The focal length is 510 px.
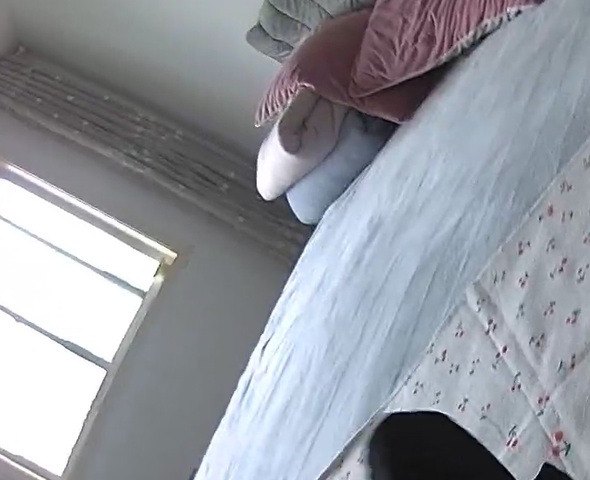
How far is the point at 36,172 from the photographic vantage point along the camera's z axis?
2.53m

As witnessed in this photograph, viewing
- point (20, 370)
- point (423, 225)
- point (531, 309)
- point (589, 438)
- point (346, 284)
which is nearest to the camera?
point (589, 438)

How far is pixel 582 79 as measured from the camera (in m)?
0.47

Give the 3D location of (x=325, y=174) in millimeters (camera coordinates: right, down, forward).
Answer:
(88, -202, 1572)

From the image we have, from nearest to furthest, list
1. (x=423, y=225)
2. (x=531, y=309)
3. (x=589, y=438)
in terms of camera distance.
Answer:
1. (x=589, y=438)
2. (x=531, y=309)
3. (x=423, y=225)

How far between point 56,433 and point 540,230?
244.0 cm

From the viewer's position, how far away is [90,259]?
2512mm

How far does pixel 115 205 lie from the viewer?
2.56m

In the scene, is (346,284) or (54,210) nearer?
(346,284)

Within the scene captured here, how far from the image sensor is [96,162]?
2.61m

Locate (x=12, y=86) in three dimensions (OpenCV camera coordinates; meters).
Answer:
(-1.603, -0.962, 2.544)

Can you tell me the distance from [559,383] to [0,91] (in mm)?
3087

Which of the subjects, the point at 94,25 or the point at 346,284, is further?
the point at 94,25

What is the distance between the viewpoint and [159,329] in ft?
7.96

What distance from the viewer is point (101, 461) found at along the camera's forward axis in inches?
84.47

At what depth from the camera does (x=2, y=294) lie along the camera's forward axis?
7.716 ft

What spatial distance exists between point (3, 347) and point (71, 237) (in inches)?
25.58

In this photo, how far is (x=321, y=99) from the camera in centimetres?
146.6

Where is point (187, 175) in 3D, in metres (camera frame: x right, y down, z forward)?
(-0.545, -0.340, 2.581)

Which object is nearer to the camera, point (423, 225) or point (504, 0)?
point (423, 225)

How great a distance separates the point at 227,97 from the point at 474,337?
7.292 feet

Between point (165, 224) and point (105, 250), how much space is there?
1.120 feet

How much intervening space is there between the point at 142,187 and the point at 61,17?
1.07 metres
